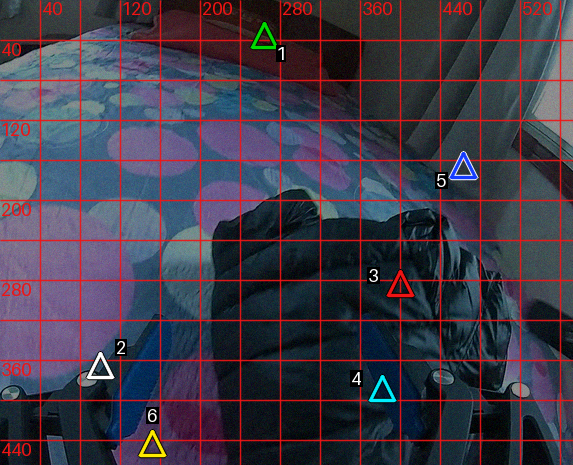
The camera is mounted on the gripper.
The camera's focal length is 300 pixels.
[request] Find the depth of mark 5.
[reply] 0.720 m.
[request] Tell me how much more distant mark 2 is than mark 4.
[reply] 0.075 m.
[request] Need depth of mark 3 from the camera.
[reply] 0.176 m.
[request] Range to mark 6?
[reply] 0.139 m.
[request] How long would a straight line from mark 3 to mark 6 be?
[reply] 0.189 m.
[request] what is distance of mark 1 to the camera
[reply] 1.164 m.
